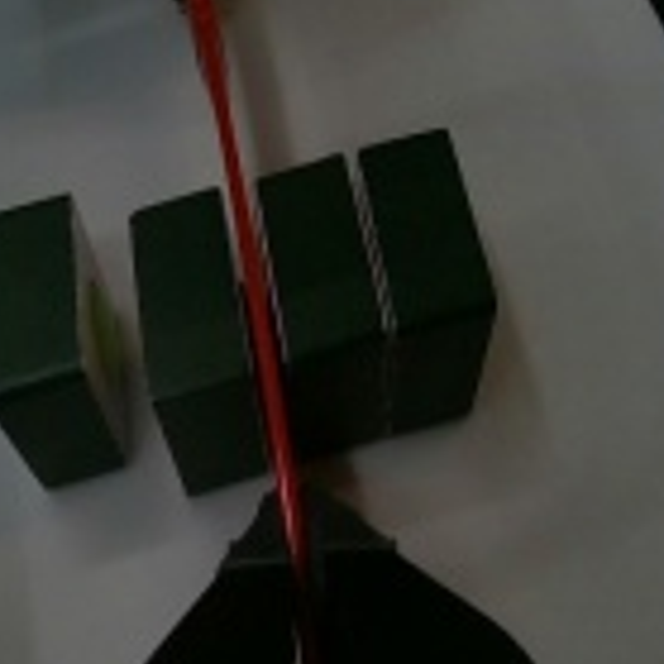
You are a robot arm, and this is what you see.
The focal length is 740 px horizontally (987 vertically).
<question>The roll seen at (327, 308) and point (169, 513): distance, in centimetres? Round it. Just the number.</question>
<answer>6</answer>
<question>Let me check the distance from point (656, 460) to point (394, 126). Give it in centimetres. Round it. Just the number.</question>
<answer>10</answer>
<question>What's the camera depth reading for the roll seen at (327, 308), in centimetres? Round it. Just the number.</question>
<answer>15</answer>
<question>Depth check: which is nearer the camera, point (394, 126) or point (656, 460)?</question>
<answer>point (656, 460)</answer>
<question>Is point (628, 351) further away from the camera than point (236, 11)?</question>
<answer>No</answer>
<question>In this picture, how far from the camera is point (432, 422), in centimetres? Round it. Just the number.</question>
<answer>17</answer>
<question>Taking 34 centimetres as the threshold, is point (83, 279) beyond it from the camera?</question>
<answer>No</answer>
